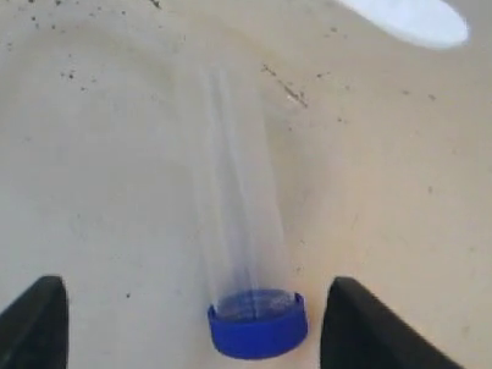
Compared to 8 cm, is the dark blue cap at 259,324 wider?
no
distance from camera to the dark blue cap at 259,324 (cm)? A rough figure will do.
20
